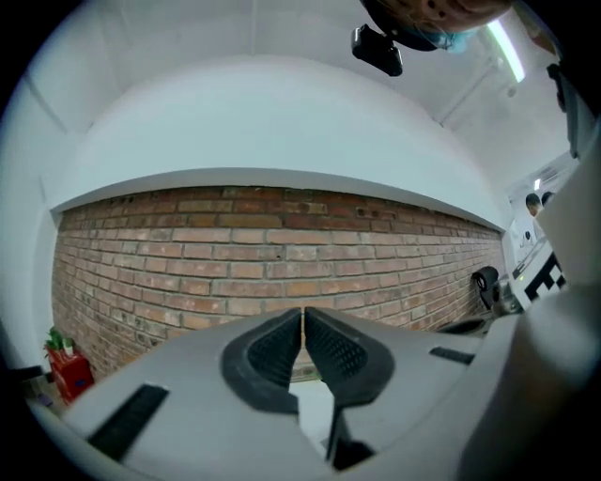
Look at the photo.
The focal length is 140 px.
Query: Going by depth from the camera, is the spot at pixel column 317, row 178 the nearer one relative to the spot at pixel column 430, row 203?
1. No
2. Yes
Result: 2
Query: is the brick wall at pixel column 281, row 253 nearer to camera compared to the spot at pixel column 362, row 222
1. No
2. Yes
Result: 2
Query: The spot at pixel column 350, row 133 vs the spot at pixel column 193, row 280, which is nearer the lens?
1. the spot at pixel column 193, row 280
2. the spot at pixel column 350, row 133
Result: 1
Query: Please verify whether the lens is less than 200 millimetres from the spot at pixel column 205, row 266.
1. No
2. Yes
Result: 1
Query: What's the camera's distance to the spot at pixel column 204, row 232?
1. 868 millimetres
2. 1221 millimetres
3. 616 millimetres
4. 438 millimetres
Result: 4
